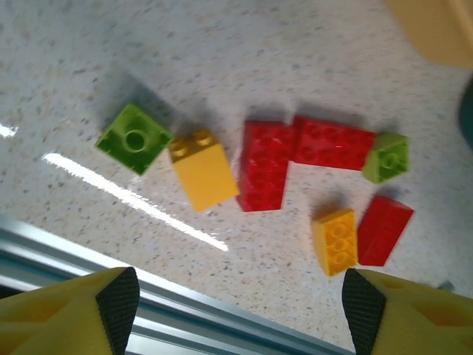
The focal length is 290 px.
Prompt: To shift a digital zoom from framing the red lego at (386, 217) to framing the green brick at (135, 140), which horizontal direction must the view pan in the image, left or right?
A: right
B: left
Response: B

Prompt: In the OpenGL convention, where the camera looks down the negative z axis, which object has the more negative z value, the red lego at (386, 217) or the yellow-orange lego at (201, 164)?
A: the yellow-orange lego
B: the red lego
Response: B

Prompt: Suppose the picture is drawn on a screen starting at its top row. Which shows up first, the green brick at (135, 140) or the red lego at (386, 217)?
A: the red lego
B: the green brick
Response: B

Prompt: Suppose the photo fades out column by column, beginning on the right. Is the red lego at (386, 217) gone before the middle of the picture?
A: no
B: yes
Response: B

Prompt: Suppose a laser rangefinder on the camera measures both. Which reflection returns sooner, the red lego at (386, 217) or the yellow-orange lego at (201, 164)?
A: the red lego
B: the yellow-orange lego
Response: B

Prompt: To get the green brick at (135, 140) more centred, should the arm rotate the camera a bit left?
A: yes
B: no
Response: A

